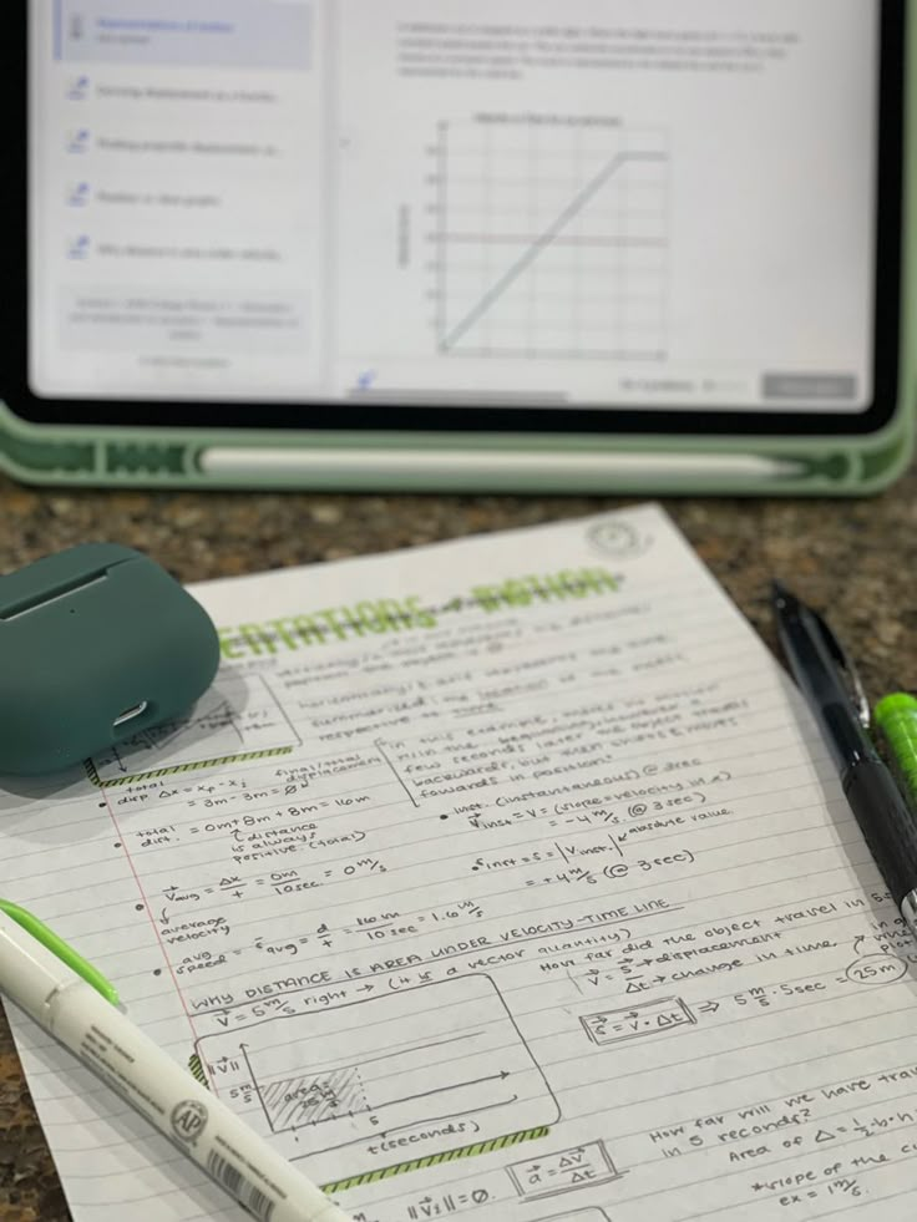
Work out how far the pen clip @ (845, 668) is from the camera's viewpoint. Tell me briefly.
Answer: Maybe 19.4 inches.
